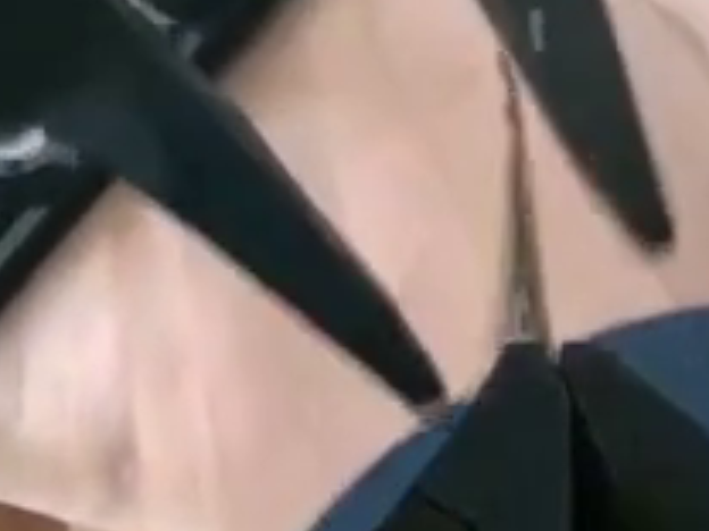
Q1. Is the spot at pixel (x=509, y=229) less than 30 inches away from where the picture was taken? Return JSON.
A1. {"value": true}

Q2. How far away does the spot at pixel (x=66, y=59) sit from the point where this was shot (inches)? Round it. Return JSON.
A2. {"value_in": 5}

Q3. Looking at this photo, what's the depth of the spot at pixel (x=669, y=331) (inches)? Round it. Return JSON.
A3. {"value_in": 12}

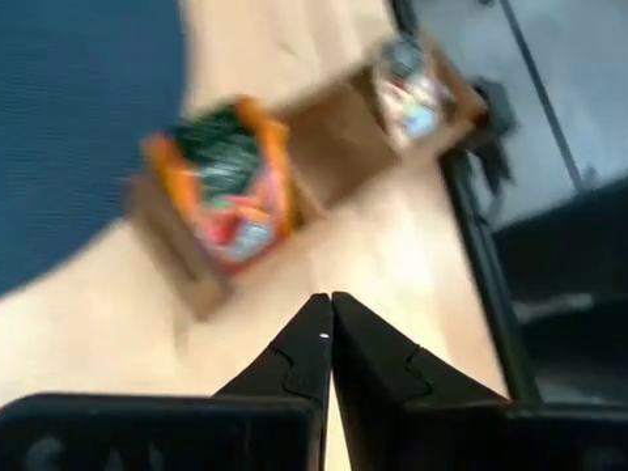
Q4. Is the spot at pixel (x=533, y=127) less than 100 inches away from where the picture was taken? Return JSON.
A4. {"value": true}

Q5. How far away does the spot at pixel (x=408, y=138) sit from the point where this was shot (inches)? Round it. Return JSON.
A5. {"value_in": 12}

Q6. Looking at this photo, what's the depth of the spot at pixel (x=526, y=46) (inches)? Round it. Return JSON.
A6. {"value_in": 82}

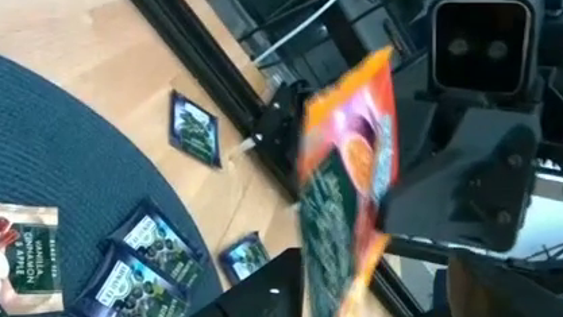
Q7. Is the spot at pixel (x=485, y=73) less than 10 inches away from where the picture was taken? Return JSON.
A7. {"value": true}

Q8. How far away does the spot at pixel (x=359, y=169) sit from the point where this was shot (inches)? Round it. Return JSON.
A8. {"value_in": 5}

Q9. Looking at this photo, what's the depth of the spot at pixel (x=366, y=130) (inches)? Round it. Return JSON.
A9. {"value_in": 5}

